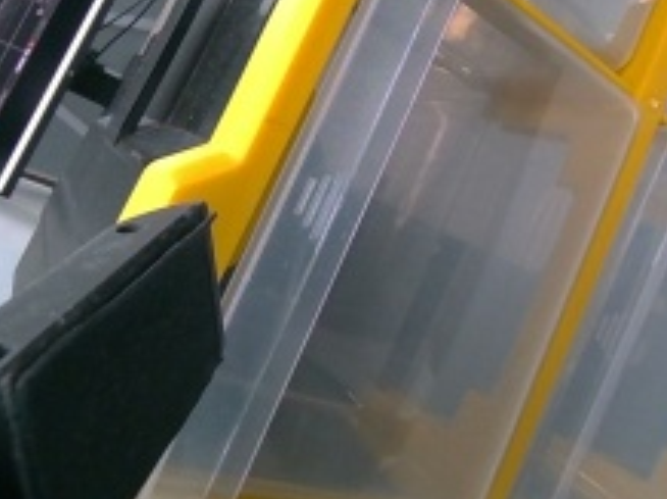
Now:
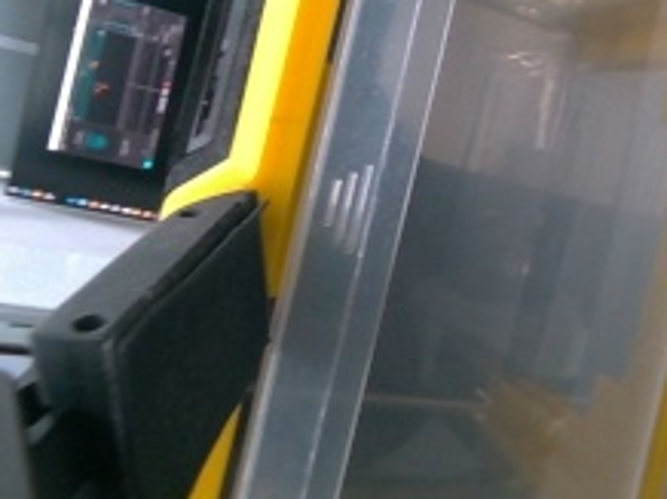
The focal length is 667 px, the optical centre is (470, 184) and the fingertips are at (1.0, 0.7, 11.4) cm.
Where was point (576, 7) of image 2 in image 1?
[501, 74]
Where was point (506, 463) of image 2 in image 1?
[370, 455]
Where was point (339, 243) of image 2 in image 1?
[306, 229]
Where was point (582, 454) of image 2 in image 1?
[441, 453]
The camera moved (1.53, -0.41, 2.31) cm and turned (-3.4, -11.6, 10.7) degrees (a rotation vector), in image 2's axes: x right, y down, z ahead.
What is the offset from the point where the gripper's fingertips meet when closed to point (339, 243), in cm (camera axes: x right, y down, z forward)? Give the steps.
In image 1: (306, 229)
Lens distortion: small
Without the rotation = (306, 229) rotated by (3.4, 11.6, -10.7) degrees = (451, 205)
Shift in x = 451 − 339 = 112 px
Pixels from centre = 451 − 470 = -19 px
Depth = (focal length × move right − pixels from centre × move ahead) / shift = (667 × 1.53 − (-19) × 2.31) / 112 = (1020.51 − (-43.89)) / 112 = 1064.4 / 112 = 9.5 cm
Right of the camera = (x − centre x) × depth / focal length = (339 − 470) × 9.5 / 667 = -1.9 cm
Down from the camera = (y − centre y) × depth / focal length = (243 − 184) × 9.5 / 667 = 0.8 cm
Offset = (right, down, depth) − fingertips = (-1.9, 0.8, 9.5) − (1.0, 0.7, 11.4) = (-2.9, 0.1, -1.9) cm
Between the fingers? maybe
